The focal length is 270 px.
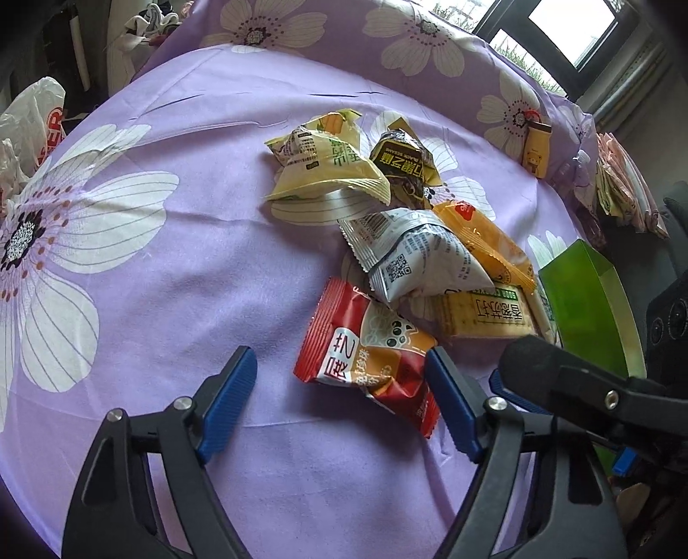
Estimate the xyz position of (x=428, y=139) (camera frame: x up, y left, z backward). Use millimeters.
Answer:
(181, -108, -292)

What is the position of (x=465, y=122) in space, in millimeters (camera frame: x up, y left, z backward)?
(333, -254, -439)

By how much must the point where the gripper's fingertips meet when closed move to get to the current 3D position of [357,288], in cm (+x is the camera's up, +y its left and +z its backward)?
(3.1, -0.7, -0.8)

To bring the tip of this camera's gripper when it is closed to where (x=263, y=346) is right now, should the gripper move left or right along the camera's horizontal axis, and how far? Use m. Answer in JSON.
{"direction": "left", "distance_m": 0.038}

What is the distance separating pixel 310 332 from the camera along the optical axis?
0.388ft

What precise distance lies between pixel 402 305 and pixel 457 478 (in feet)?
0.374

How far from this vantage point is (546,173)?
0.473m

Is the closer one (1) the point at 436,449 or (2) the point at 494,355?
(1) the point at 436,449

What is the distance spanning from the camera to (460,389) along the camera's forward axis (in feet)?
0.267

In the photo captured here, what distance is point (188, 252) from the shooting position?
0.408 ft

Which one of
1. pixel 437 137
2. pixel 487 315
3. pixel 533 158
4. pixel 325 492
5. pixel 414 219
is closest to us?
pixel 325 492

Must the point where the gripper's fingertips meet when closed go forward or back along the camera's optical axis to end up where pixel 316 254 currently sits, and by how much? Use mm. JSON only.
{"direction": "forward", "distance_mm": 24}

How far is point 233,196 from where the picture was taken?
5.97 inches

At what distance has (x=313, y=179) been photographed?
0.482ft

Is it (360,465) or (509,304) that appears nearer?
(360,465)

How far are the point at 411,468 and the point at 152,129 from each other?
290 mm

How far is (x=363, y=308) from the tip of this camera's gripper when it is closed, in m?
0.023

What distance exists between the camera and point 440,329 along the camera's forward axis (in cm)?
15.9

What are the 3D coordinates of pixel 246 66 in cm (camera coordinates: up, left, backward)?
(28.0, 12.7, -23.9)

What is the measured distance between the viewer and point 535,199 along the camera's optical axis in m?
0.341

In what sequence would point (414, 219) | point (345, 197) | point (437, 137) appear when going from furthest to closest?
point (437, 137)
point (345, 197)
point (414, 219)

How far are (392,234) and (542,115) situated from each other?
0.670 meters

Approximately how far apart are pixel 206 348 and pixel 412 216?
0.125m

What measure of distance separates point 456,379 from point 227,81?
0.328 metres

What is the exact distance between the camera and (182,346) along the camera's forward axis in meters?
0.103
